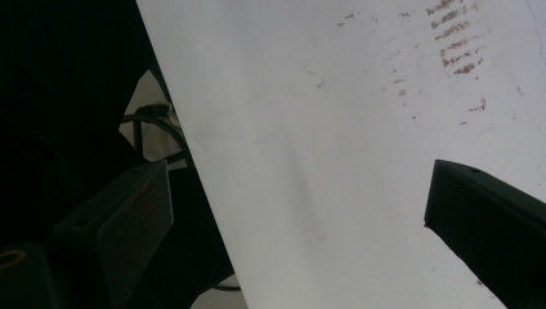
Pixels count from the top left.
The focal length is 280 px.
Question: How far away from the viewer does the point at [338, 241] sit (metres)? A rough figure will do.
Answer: 0.24 m.

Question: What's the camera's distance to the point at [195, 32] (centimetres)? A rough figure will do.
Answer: 23 cm.

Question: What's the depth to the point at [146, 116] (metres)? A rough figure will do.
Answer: 0.80 m.

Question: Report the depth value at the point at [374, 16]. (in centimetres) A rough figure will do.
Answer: 23 cm.

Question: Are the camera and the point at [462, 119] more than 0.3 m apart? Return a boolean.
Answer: False

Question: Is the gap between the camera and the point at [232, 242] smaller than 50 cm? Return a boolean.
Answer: True

